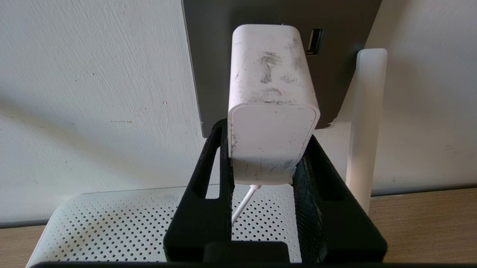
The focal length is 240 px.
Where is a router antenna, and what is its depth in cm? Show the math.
Position in the image: (365, 123)
Edge pixels: (351, 128), (378, 131)
Span in pixels = √((378 − 351)² + (131 − 128)²) = 27 px
Physical span ≈ 1.5 cm
Distance = focal length × physical span ÷ span in pixels = 240 × 1.5 ÷ 27 = 13.3 cm
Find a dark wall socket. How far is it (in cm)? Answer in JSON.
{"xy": [208, 56], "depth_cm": 12.2}
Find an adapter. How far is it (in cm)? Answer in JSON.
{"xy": [270, 108], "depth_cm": 8.1}
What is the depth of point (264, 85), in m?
0.09
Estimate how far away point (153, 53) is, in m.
0.13
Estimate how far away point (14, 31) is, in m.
0.12
